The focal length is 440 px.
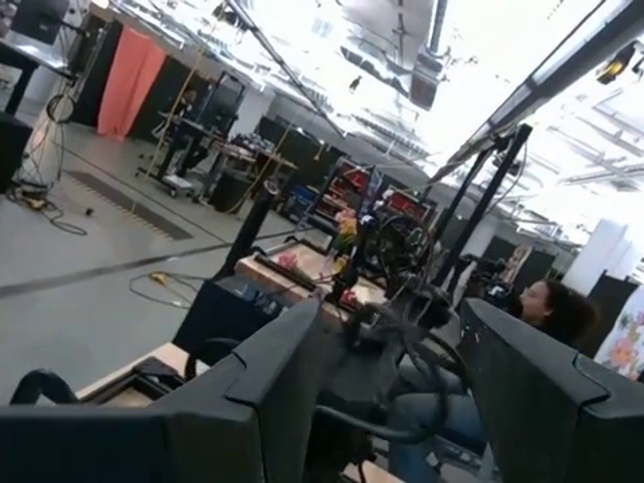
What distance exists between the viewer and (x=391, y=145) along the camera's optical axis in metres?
5.263

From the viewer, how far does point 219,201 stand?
5.848m

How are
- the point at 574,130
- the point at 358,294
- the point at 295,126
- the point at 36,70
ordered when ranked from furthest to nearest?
1. the point at 295,126
2. the point at 574,130
3. the point at 36,70
4. the point at 358,294

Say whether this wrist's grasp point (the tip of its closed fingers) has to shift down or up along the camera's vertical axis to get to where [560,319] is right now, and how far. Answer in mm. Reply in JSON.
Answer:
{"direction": "down", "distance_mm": 336}

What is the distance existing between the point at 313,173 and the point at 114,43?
291.2cm

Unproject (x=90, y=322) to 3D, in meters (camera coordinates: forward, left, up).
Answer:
(2.457, 1.253, -0.443)

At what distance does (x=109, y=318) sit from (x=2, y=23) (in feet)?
8.271

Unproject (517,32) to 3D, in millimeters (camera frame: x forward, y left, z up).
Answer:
(3268, -1526, 1631)

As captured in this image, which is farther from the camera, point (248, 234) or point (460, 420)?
point (248, 234)

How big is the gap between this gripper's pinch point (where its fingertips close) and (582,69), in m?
2.502

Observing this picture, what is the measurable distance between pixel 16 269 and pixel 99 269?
522mm

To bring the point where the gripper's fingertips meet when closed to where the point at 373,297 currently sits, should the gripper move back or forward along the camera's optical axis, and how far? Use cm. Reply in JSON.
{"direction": "forward", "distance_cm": 203.1}

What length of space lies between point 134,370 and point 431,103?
492.0cm

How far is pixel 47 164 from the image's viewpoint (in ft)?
13.228

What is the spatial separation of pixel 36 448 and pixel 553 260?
5249mm

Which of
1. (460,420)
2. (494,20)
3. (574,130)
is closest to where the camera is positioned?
(460,420)

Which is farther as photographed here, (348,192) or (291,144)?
(291,144)

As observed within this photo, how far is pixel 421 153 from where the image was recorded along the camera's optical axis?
516.7cm

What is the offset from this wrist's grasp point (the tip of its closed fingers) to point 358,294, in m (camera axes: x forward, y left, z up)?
(1.964, -0.162, -0.233)

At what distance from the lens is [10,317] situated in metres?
2.186

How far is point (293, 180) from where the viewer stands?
5530 mm

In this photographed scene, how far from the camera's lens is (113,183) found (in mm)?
5041

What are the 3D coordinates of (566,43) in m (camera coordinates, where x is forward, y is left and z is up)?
(1.999, -1.184, 0.958)

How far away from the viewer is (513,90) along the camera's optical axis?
289.9cm

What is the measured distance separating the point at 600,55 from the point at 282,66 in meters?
4.198

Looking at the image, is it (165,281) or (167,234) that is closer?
(165,281)

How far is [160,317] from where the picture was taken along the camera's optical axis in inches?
113.35
